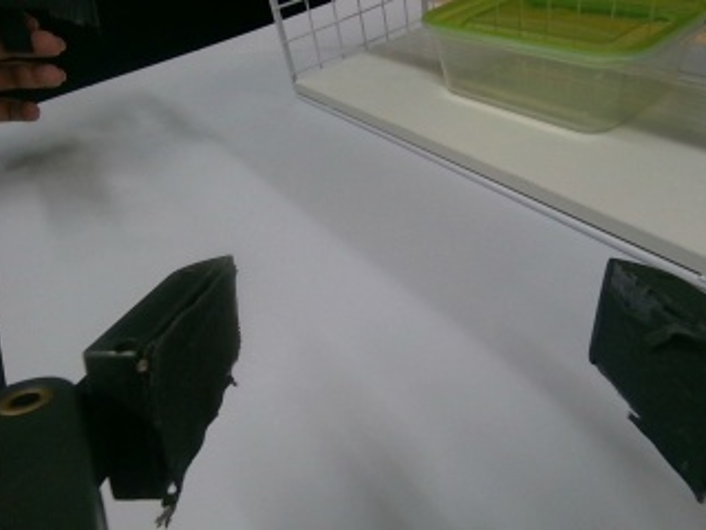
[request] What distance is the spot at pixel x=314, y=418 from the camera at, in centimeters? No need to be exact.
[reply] 18 centimeters.
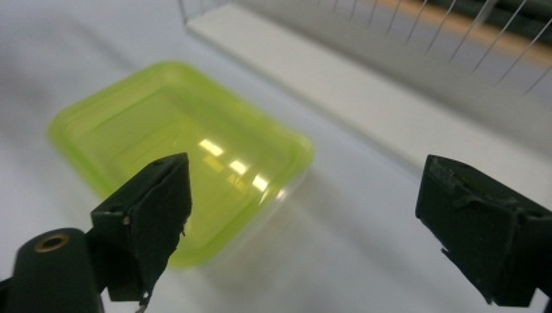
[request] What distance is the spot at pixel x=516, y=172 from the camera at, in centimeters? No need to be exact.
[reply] 22 centimeters.
